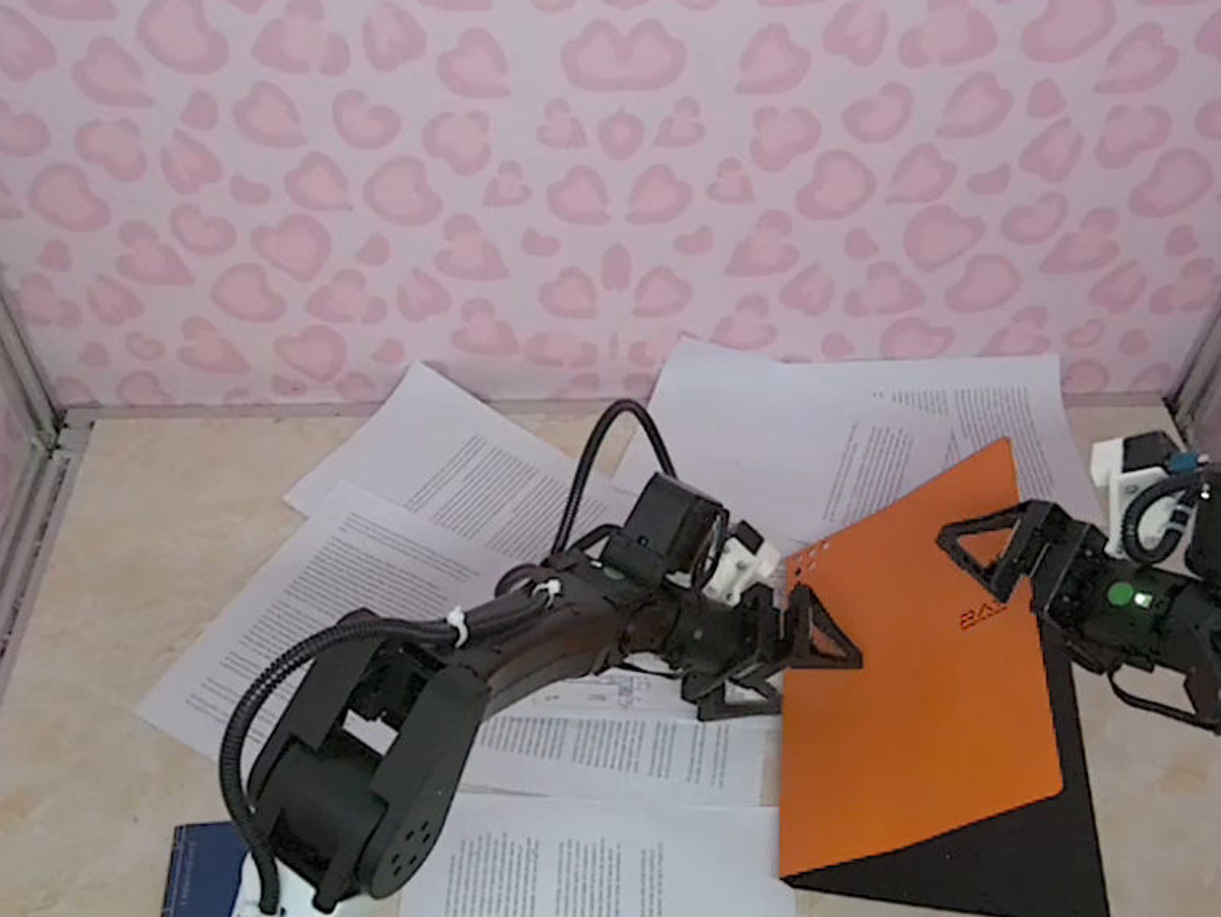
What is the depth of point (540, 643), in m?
0.713
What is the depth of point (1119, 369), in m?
1.247
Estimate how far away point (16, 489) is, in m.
1.236
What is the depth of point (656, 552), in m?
0.856
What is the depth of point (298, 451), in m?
1.213
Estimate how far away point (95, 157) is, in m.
1.048
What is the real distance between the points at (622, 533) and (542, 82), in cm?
40.5
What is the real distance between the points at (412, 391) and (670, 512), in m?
0.462
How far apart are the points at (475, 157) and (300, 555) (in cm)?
39.5
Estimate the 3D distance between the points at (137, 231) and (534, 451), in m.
0.425
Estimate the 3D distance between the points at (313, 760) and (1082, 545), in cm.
47.2
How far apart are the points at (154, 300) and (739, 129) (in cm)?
57.8
